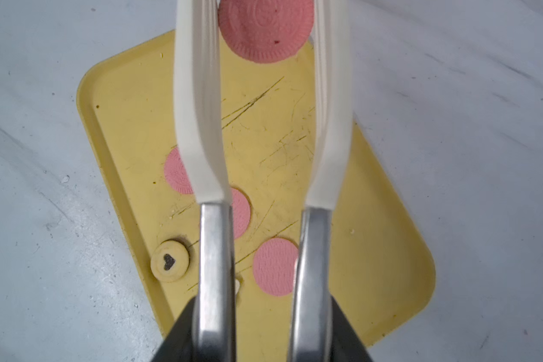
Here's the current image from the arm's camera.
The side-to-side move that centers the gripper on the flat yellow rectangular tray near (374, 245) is 4 inches to the right.
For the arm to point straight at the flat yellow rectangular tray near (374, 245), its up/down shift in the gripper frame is 4 inches down.
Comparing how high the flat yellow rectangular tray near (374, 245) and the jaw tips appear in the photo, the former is higher.
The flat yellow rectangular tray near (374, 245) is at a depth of 10 inches.
